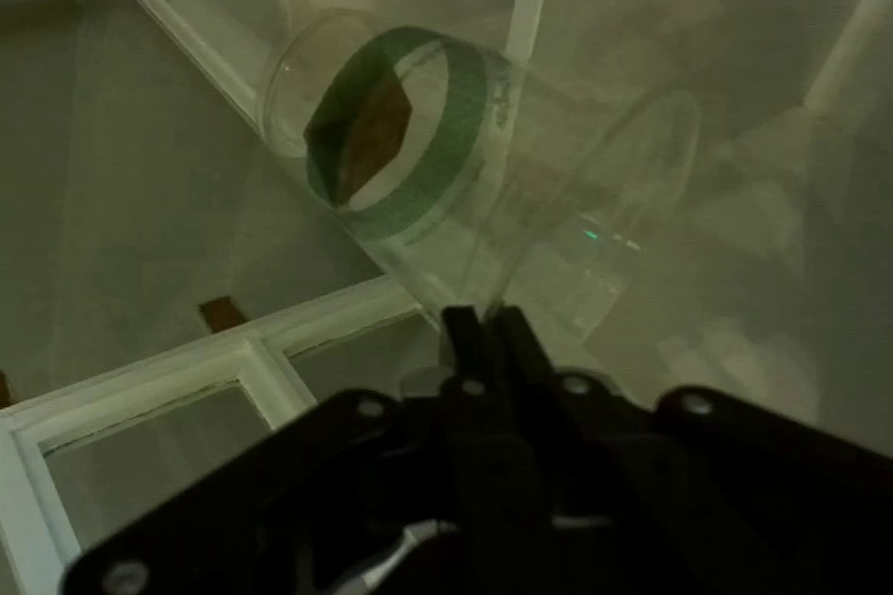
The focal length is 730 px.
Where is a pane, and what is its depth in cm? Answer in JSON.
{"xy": [130, 467], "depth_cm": 35.5}
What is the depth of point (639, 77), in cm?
49.7
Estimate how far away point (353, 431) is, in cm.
11.2
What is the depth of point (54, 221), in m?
0.508
